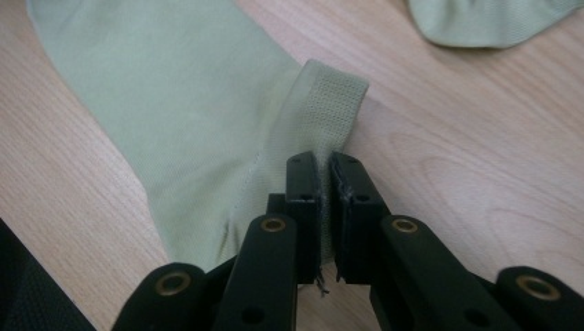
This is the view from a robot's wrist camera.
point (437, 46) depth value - 0.12 meters
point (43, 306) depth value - 0.11 meters
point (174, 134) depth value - 0.12 meters
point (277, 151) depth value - 0.09 meters
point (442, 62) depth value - 0.12 meters
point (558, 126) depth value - 0.12 meters
